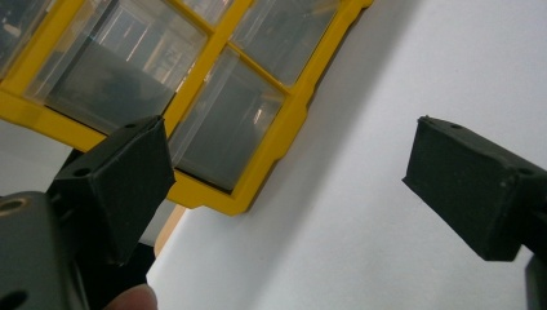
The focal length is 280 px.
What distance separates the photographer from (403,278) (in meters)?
0.151

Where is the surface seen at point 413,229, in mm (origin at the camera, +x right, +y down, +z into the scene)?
(80, 42, 160)

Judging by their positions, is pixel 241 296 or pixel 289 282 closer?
pixel 289 282

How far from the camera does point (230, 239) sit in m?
0.290

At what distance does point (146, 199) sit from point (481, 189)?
91 millimetres

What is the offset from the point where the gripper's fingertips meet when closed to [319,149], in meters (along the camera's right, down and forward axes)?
(0.037, -0.001, 0.148)

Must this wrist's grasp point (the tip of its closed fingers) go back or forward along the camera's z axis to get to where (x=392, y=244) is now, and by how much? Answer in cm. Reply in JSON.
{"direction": "forward", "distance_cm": 5.7}

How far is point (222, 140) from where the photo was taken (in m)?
0.264

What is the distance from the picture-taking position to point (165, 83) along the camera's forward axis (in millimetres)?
229

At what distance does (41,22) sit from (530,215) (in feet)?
0.862

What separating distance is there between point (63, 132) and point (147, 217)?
0.527 feet

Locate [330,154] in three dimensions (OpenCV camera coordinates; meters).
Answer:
(0.049, -0.001, 0.241)

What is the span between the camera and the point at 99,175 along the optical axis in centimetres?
6.4

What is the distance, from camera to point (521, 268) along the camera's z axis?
0.121m

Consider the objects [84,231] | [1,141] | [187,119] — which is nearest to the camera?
[84,231]

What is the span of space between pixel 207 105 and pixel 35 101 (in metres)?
0.116

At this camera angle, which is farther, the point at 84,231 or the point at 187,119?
the point at 187,119

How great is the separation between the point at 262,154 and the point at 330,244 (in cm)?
11.4

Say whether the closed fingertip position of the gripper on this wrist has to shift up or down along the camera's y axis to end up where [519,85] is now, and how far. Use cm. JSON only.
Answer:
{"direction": "up", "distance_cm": 3.4}

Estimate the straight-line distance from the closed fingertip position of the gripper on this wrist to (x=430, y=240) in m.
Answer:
0.104

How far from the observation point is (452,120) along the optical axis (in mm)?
173

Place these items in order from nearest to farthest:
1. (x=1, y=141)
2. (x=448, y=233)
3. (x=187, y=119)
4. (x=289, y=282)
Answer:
1. (x=448, y=233)
2. (x=289, y=282)
3. (x=187, y=119)
4. (x=1, y=141)

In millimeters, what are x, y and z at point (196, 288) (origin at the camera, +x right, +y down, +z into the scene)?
(-81, 141, 293)

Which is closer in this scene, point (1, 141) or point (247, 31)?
point (247, 31)

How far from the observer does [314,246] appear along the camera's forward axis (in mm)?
208

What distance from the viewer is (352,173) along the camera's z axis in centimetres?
21.2
